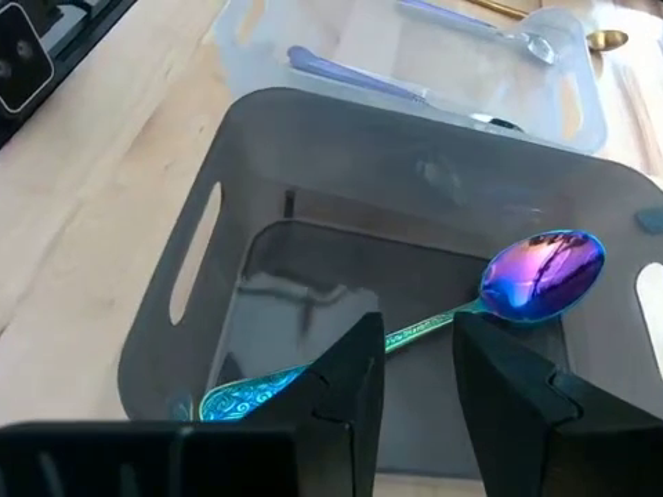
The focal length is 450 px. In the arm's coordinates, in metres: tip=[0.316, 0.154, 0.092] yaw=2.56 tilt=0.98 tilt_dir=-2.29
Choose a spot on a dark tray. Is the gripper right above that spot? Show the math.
Dark tray: pixel (220, 236)
Going straight down, the gripper lands at: (355, 431)
Gap right in the image ≈ -0.066 m
Gap up in the image ≈ 0.063 m
Image right, in the arm's axes = (cos(yaw), sin(yaw)) = (cos(2.56), sin(2.56)) = (-0.836, 0.549)
Image up, in the arm's axes = (-sin(yaw), cos(yaw)) = (-0.549, -0.836)
Move = gap right × image right + gap up × image up = -0.066 × (-0.836, 0.549) + 0.063 × (-0.549, -0.836) = (0.021, -0.089) m
New position = tip + move = (0.316, 0.154) + (0.021, -0.089) = (0.337, 0.065) m
Distance to move = √(0.021² + (-0.089)²) = 0.091 m
Lined up (within 0.02 m)? 0.091 ≥ 0.02, so no
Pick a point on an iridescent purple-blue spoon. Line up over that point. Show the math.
Iridescent purple-blue spoon: pixel (539, 274)
Going straight down, the gripper lands at: (355, 431)
Gap right in the image ≈ 0.081 m
Gap up in the image ≈ 0.068 m
Image right, in the arm's axes = (cos(yaw), sin(yaw)) = (cos(2.56), sin(2.56)) = (-0.836, 0.549)
Image up, in the arm's axes = (-sin(yaw), cos(yaw)) = (-0.549, -0.836)
Move = gap right × image right + gap up × image up = 0.081 × (-0.836, 0.549) + 0.068 × (-0.549, -0.836) = (-0.105, -0.012) m
New position = tip + move = (0.316, 0.154) + (-0.105, -0.012) = (0.211, 0.142) m
Distance to move = √((-0.105)² + (-0.012)²) = 0.106 m
Already lined up (within 0.02 m)? 0.106 ≥ 0.02, so no
